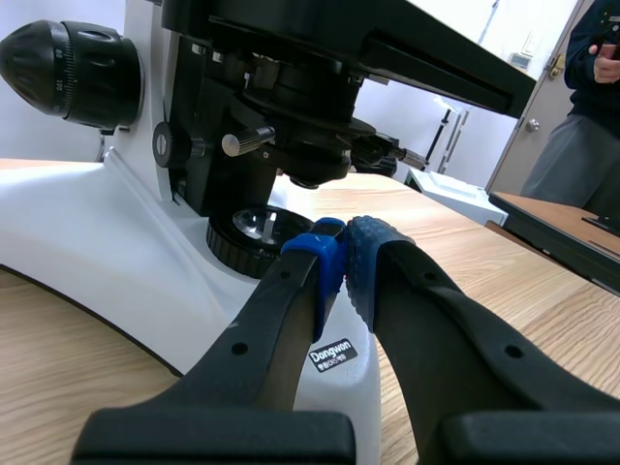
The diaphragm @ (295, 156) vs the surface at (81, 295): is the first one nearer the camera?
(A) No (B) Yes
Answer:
(B) Yes
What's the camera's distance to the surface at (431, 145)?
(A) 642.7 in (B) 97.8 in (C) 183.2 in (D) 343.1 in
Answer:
(B) 97.8 in
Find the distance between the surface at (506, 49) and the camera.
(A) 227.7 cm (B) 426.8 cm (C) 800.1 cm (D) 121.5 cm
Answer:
(A) 227.7 cm
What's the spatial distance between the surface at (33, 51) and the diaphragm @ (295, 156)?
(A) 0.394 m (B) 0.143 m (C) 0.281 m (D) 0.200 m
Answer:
(B) 0.143 m
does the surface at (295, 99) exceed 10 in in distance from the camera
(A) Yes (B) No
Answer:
(B) No
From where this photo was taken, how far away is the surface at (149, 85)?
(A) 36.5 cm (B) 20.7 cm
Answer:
(B) 20.7 cm
